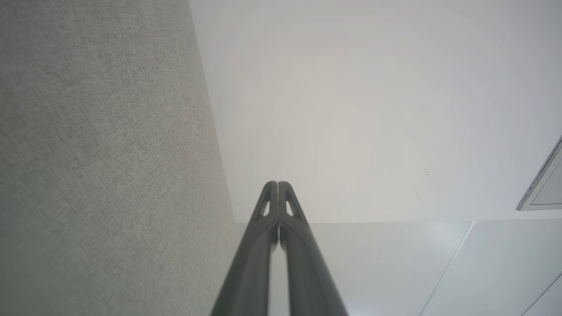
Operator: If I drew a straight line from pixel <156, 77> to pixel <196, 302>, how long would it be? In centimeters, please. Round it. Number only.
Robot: 31
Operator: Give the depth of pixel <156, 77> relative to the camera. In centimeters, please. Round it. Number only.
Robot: 23
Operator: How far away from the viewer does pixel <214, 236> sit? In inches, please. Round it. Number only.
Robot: 15
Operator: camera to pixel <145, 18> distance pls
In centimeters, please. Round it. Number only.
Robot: 22
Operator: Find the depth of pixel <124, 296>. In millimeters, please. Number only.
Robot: 178
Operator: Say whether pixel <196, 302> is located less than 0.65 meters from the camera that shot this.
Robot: Yes.
